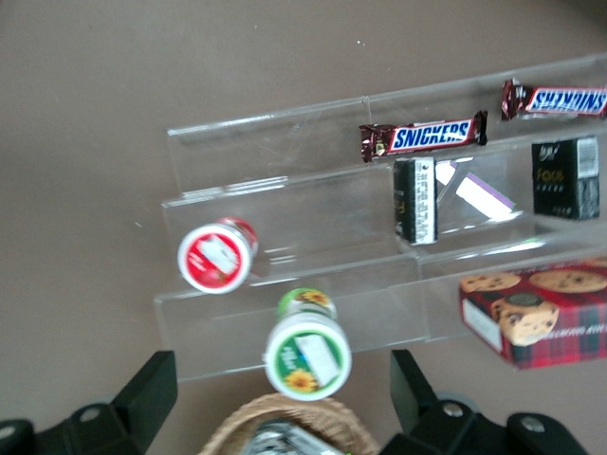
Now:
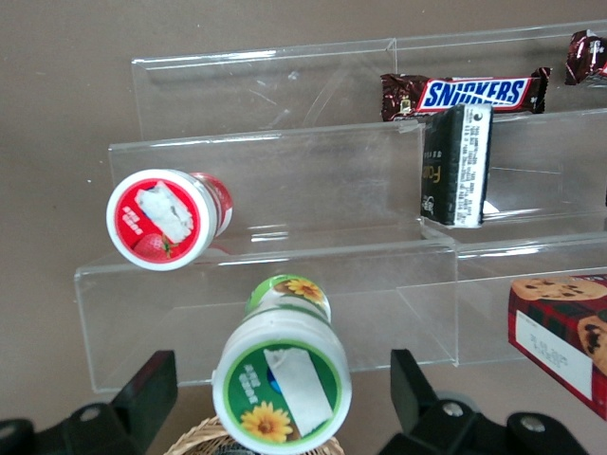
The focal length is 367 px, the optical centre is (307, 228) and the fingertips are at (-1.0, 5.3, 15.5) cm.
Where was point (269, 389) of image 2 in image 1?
[300, 360]
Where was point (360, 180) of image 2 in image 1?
[349, 212]
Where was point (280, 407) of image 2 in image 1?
[308, 370]
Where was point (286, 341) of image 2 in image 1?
[307, 331]
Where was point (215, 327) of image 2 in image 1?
[256, 327]
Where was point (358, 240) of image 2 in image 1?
[352, 255]
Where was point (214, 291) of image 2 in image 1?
[252, 303]
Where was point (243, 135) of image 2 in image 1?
[258, 183]
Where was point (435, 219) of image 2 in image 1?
[405, 238]
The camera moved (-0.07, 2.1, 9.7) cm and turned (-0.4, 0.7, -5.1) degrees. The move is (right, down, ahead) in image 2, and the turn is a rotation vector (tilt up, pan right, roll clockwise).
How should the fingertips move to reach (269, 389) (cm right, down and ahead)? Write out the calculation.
Same point in image 1: (300, 360)
Lens distortion: small
Without the rotation = (300, 360) rotated by (0.4, -0.7, 5.1) degrees = (284, 356)
Shift in y = 356 - 389 = -33 px
Pixels from centre = 356 - 228 = 128 px
Depth = (focal length · move down - pixels from centre · move ahead) / shift = (367 · 2.1 - 128 · 9.7) / (-33) = (770.7 - 1241.6) / (-33) = -470.9 / (-33) = 14.3 cm
Right of the camera = (x - centre x) · depth / focal length = (269 - 307) · 14.3 / 367 = -1.5 cm
Down from the camera = (y - centre y) · depth / focal length = (389 - 228) · 14.3 / 367 = 6.3 cm
From the fingertips = (right, down, depth) - fingertips = (-1.5, 6.3, 14.3) - (-1.0, 5.3, 15.5) = (-0.5, 1.0, -1.2) cm
Between the fingers? yes
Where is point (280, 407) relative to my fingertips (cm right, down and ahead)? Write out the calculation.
Same point in image 1: (308, 370)
Lens distortion: small
Without the rotation = (308, 370) rotated by (0.4, -0.7, 5.1) degrees = (291, 366)
Shift in y = 366 - 407 = -41 px
Pixels from centre = 366 - 228 = 138 px
Depth = (focal length · move down - pixels from centre · move ahead) / shift = (367 · 2.1 - 138 · 9.7) / (-41) = (770.7 - 1338.6) / (-41) = -567.9 / (-41) = 13.9 cm
Right of the camera = (x - centre x) · depth / focal length = (280 - 307) · 13.9 / 367 = -1.0 cm
Down from the camera = (y - centre y) · depth / focal length = (407 - 228) · 13.9 / 367 = 6.8 cm
From the fingertips = (right, down, depth) - fingertips = (-1.0, 6.8, 13.9) - (-1.0, 5.3, 15.5) = (0.0, 1.5, -1.6) cm
Between the fingers? maybe
